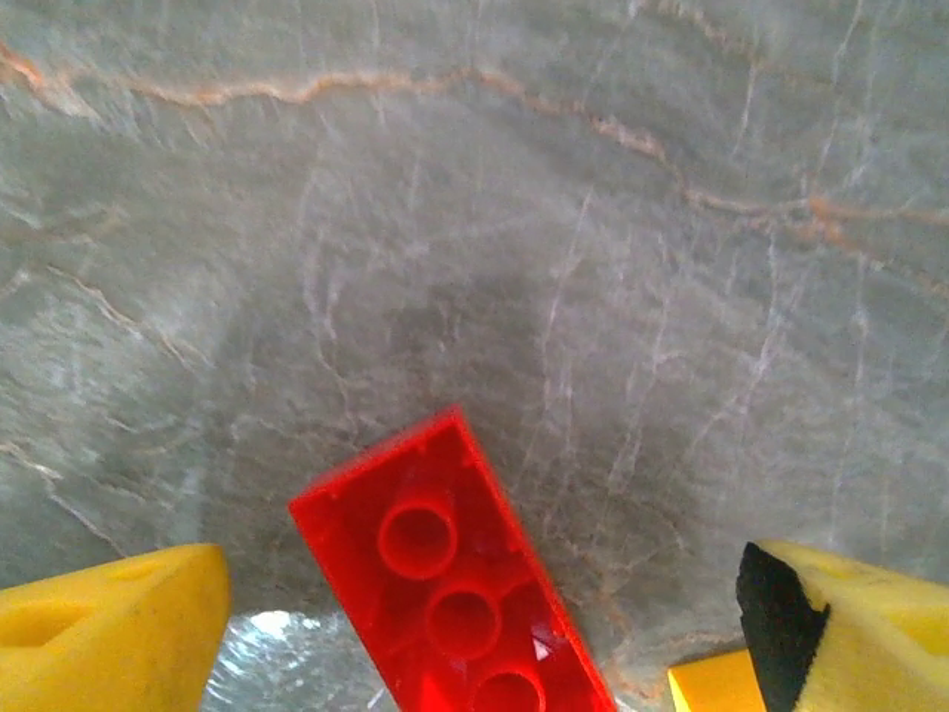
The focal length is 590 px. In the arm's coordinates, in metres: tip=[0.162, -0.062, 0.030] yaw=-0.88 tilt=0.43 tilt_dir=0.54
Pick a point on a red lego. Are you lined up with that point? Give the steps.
Red lego: pixel (417, 540)
Where the gripper would land: (472, 555)
Offset right in the image ≈ -0.010 m
Offset up in the image ≈ 0.002 m
Image right, in the arm's axes = (cos(yaw), sin(yaw)) = (cos(-0.88), sin(-0.88)) = (0.637, -0.771)
Image up, in the arm's axes = (-sin(yaw), cos(yaw)) = (0.771, 0.637)
Move = offset right × image right + offset up × image up = -0.010 × (0.637, -0.771) + 0.002 × (0.771, 0.637) = (-0.005, 0.009) m
New position = tip + move = (0.162, -0.062) + (-0.005, 0.009) = (0.157, -0.053) m
Distance to move = √((-0.005)² + 0.009²) = 0.010 m
Lined up (within 0.02 m)? 0.010 < 0.02, so yes
